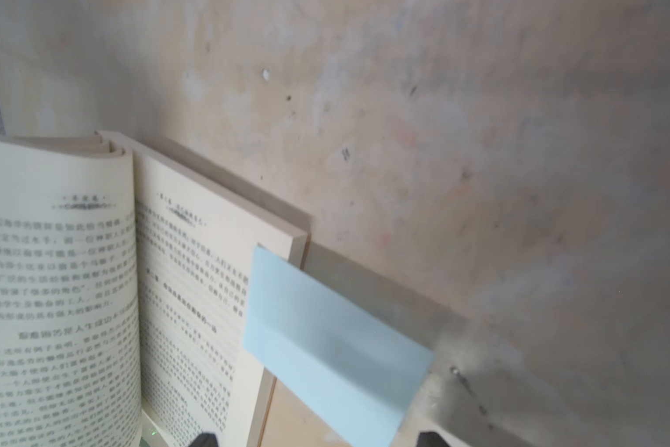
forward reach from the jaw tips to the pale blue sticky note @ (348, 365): 0.023m
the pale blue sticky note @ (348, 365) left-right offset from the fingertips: 0.007m to the right
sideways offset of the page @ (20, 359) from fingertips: 0.152m to the left
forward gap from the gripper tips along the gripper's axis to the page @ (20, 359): 0.048m
